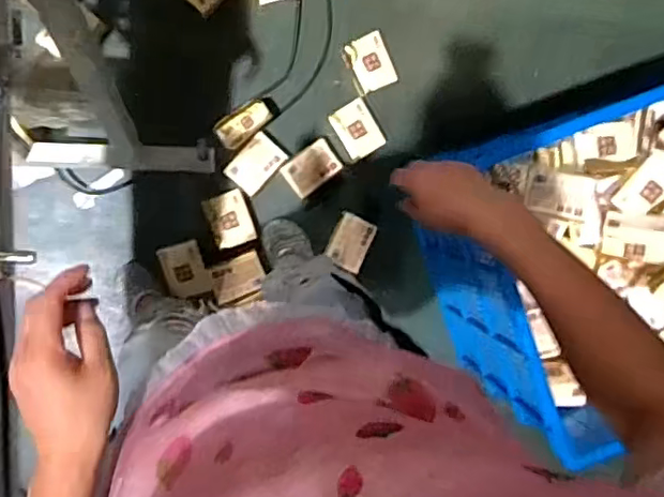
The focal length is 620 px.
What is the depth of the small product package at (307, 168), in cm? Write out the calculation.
Edges: (289, 186), (334, 151)
Physical span ≈ 13.0 cm
Span in the image = sqrt((334 - 289)^2 + (186 - 151)^2) = 57 px
Depth = focal length * physical span / span in the image = 620 * 13.0 / 57 = 141.4 cm
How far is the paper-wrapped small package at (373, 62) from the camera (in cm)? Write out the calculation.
Edges: (358, 38), (380, 89)
Physical span ≈ 12.8 cm
Span in the image = sqrt((380 - 358)^2 + (89 - 38)^2) = 56 px
Depth = focal length * physical span / span in the image = 620 * 12.8 / 56 = 141.7 cm
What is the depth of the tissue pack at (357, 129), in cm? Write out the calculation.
Edges: (343, 106), (370, 154)
Physical span ≈ 12.8 cm
Span in the image = sqrt((370 - 343)^2 + (154 - 106)^2) = 55 px
Depth = focal length * physical span / span in the image = 620 * 12.8 / 55 = 144.3 cm
